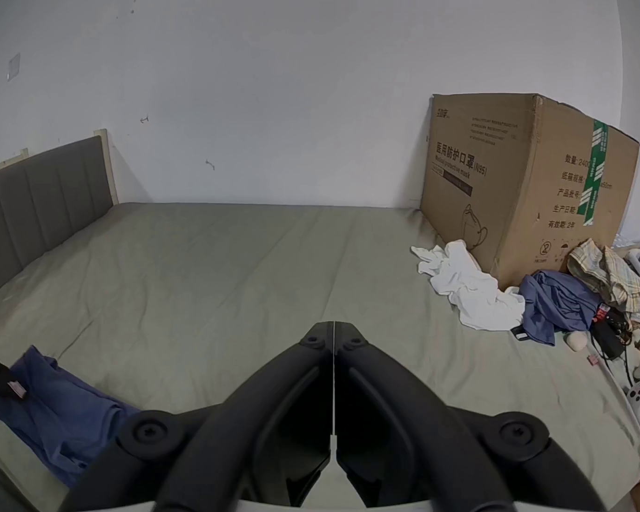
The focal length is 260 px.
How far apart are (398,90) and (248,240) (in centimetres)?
79.7

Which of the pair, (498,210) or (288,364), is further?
(498,210)

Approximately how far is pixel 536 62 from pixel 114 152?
2.099 meters

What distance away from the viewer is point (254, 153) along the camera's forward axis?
101.5cm

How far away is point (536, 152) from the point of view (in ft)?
1.307

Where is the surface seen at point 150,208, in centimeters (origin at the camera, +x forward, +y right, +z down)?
(104.6, -78.2, -19.2)

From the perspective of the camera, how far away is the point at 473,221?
0.660 metres

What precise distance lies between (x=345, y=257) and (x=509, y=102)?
0.596 m

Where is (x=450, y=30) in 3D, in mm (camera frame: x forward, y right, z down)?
(699, 520, -881)

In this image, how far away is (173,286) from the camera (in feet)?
1.972

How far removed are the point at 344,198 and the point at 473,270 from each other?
0.651 metres

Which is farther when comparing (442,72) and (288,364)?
(442,72)

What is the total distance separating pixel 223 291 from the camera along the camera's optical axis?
0.600 meters

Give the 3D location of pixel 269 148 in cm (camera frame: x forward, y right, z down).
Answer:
(100.4, -21.1, -43.1)

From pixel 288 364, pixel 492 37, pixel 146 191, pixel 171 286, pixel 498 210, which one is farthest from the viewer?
pixel 146 191

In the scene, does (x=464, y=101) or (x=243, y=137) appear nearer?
(x=464, y=101)

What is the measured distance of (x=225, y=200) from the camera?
112.4 centimetres

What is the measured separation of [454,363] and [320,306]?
29.9cm

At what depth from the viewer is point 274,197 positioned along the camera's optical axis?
43.82 inches

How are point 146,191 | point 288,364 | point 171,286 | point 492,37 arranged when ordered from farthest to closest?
point 146,191 > point 492,37 > point 171,286 > point 288,364

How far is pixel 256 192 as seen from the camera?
1103mm

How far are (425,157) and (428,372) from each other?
2.917 feet

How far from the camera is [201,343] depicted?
464 mm
